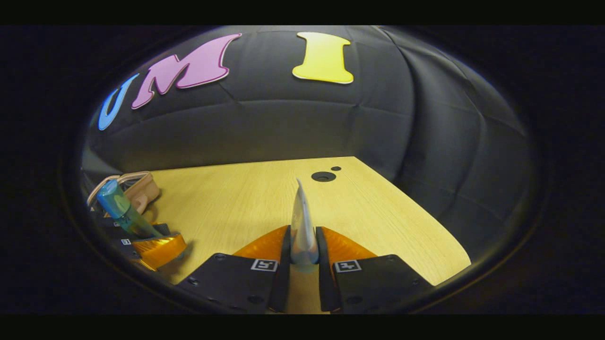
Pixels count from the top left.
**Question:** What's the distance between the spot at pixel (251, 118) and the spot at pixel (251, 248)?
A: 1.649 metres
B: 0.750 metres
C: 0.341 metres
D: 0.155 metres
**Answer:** C

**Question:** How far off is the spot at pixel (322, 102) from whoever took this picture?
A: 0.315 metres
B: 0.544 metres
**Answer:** A

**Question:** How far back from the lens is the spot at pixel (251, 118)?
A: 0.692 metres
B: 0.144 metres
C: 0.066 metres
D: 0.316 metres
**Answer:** D

